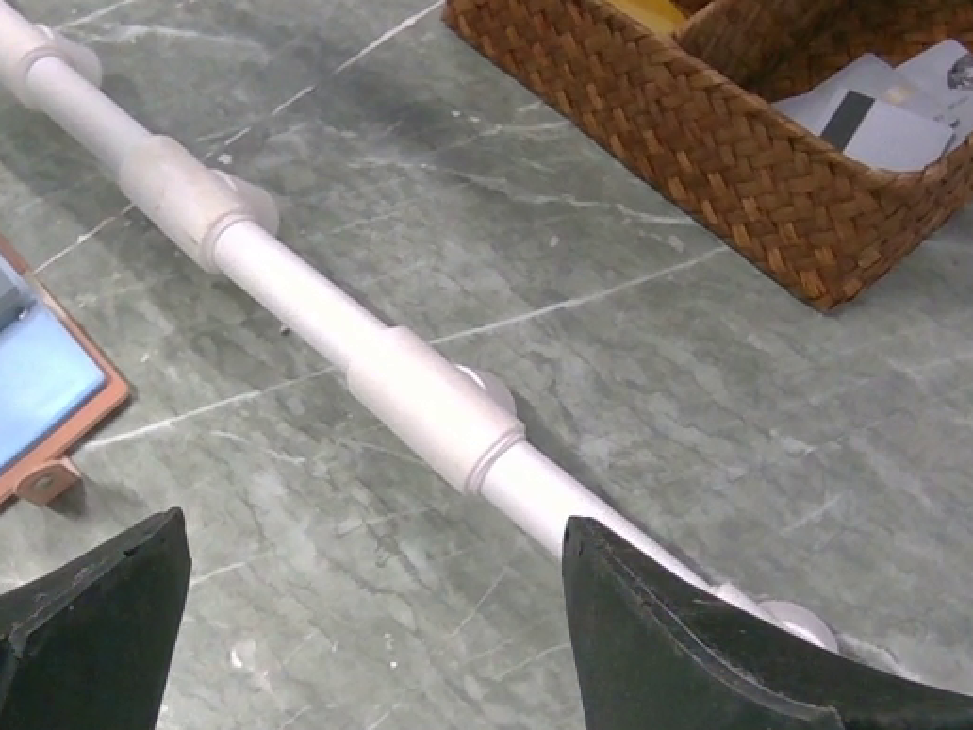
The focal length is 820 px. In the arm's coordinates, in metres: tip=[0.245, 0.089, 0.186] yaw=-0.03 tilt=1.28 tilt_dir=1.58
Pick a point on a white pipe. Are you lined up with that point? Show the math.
White pipe: at (444, 410)
Where the gripper would land, going straight down: (452, 668)
Gap right in the image ≈ 0.004 m
Gap up in the image ≈ 0.080 m
Image right, in the arm's axes = (cos(yaw), sin(yaw)) = (cos(-0.03), sin(-0.03)) = (1.000, -0.030)
Image up, in the arm's axes = (-sin(yaw), cos(yaw)) = (0.030, 1.000)
Move = gap right × image right + gap up × image up = 0.004 × (1.000, -0.030) + 0.080 × (0.030, 1.000) = (0.006, 0.080) m
Target = tip + move = (0.245, 0.089) + (0.006, 0.080) = (0.251, 0.169) m
Distance to move = √(0.006² + 0.080²) = 0.080 m
Lined up (within 0.02 m)? 0.080 ≥ 0.02, so no
